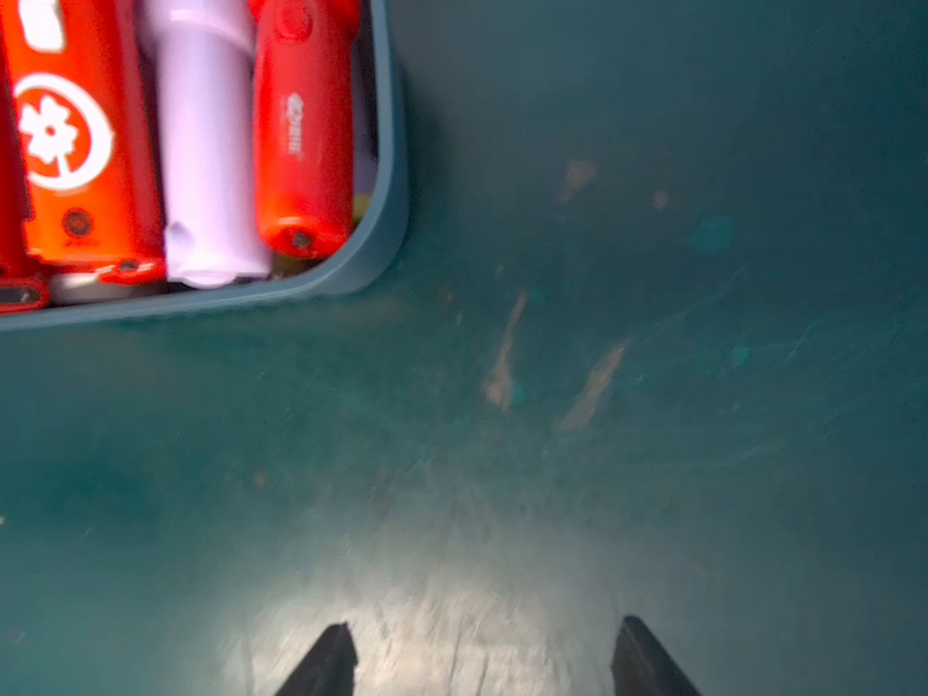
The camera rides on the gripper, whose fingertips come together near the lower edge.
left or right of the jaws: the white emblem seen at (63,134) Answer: Left, judging by the image.
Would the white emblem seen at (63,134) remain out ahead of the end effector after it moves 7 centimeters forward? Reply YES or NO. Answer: YES
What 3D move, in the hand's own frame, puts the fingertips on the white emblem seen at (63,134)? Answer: You'd move 14.0 centimeters left, 9.0 centimeters up and 11.3 centimeters forward.
